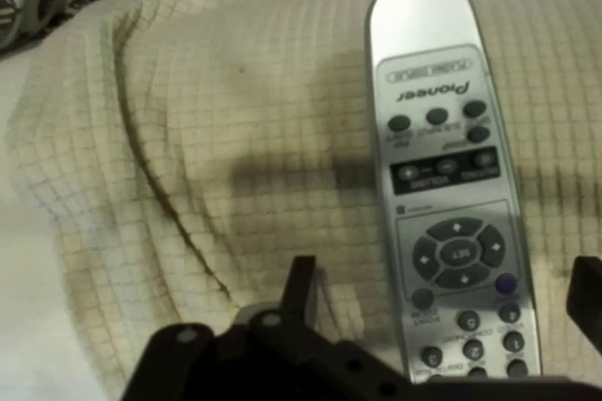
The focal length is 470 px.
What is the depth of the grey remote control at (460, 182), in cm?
15.1
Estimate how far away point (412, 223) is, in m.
0.15
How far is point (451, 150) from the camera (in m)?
0.15
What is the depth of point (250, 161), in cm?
17.2
